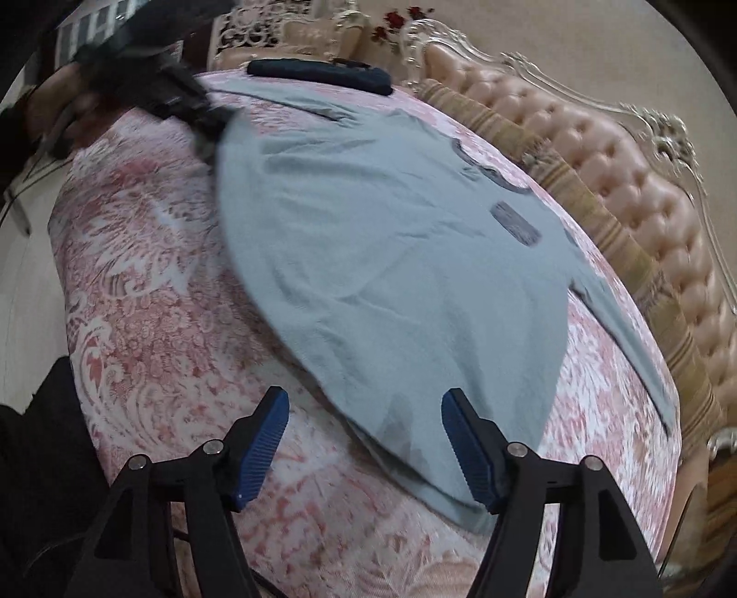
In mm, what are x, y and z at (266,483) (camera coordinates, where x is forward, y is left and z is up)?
(108, 44, -75)

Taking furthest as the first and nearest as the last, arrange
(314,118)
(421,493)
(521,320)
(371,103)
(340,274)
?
1. (371,103)
2. (314,118)
3. (521,320)
4. (340,274)
5. (421,493)

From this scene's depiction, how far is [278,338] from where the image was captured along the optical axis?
149mm

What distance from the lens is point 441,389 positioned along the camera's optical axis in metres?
0.155

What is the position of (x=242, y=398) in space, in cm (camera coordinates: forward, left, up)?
(12.7, 5.9, -3.9)

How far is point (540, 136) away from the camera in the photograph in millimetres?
690

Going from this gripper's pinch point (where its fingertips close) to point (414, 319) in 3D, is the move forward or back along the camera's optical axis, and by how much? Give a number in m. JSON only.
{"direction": "forward", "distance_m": 0.047}

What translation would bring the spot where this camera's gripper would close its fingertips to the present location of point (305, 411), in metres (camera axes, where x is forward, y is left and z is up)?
(0.004, 0.030, -0.009)

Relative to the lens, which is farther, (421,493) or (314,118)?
(314,118)

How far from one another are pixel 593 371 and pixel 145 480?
1.095ft

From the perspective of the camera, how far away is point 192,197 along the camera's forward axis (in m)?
0.191

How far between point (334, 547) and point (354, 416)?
68mm

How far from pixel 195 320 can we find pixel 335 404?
0.091 metres

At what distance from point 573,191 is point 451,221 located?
0.655 metres

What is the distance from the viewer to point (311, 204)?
21.2cm

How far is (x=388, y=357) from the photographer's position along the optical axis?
158mm

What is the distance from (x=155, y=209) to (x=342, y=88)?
1.821 ft

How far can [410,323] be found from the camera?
0.573 feet

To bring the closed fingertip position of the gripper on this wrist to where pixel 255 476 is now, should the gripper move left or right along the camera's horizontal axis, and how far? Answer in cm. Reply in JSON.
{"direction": "left", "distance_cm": 3.5}

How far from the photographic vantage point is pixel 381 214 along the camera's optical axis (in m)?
0.228

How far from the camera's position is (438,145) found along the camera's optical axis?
37.1cm

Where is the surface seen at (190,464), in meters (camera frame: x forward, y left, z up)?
(0.064, 0.050, -0.043)

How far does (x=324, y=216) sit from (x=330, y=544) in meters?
0.212

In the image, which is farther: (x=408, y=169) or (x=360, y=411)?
(x=408, y=169)

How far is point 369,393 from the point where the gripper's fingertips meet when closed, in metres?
0.015

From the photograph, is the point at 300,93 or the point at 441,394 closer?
the point at 441,394

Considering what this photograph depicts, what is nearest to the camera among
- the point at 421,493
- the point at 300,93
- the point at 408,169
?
the point at 421,493
